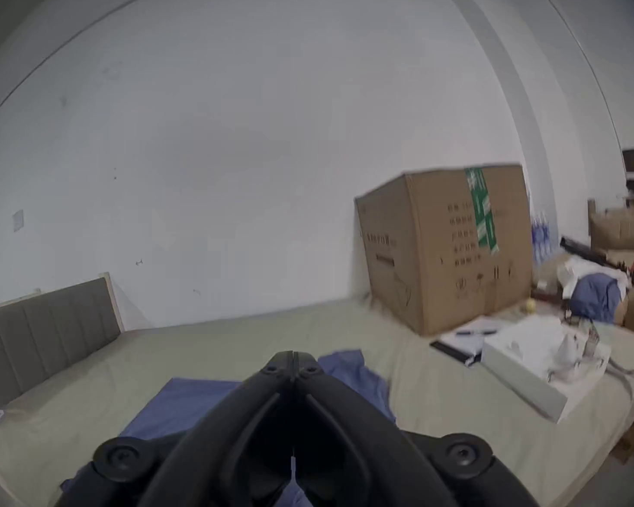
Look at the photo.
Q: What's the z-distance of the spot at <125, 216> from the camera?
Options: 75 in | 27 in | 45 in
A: 45 in
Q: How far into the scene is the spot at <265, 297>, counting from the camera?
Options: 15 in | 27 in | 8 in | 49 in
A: 49 in
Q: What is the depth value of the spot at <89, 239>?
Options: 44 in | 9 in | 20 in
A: 44 in
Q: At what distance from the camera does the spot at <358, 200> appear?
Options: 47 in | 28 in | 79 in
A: 47 in
